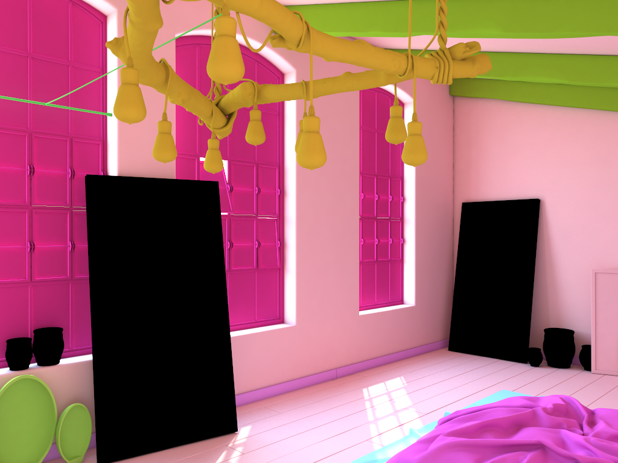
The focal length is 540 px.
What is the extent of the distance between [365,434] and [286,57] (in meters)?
3.90

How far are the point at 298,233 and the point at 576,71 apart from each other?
324 cm

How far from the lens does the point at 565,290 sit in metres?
7.12

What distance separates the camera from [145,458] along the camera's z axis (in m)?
4.09

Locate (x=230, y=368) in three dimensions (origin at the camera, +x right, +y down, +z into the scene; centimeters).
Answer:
(-68, 114, 468)

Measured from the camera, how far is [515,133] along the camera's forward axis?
7.59 metres

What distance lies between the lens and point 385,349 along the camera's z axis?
7.07 meters

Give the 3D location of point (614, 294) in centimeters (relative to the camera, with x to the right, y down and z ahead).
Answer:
(377, 70, 660)

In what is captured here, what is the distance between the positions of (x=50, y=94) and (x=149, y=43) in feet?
9.54

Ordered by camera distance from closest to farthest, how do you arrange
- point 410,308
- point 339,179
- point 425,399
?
point 425,399 → point 339,179 → point 410,308

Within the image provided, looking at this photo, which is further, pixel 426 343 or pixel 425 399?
pixel 426 343

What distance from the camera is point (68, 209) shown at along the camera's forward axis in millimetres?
4381

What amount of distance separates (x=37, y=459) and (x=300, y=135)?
3.10 metres

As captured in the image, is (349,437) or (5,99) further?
(349,437)

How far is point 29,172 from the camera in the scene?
13.7 ft

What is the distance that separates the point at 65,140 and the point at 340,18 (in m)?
2.67

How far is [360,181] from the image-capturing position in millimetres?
7027

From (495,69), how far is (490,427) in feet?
12.8

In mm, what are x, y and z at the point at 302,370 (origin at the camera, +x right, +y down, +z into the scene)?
(-78, 1487, 5986)

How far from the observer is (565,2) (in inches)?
141

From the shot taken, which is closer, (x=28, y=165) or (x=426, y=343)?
(x=28, y=165)

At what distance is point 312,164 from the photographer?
5.75 feet

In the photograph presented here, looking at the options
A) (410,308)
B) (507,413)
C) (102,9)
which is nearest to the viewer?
(507,413)
